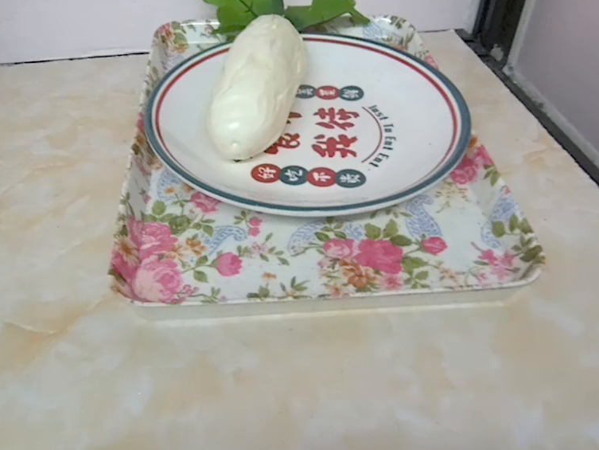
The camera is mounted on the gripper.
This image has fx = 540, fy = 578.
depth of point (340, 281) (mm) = 276
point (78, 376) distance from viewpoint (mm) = 233
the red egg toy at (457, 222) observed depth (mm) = no red egg toy visible
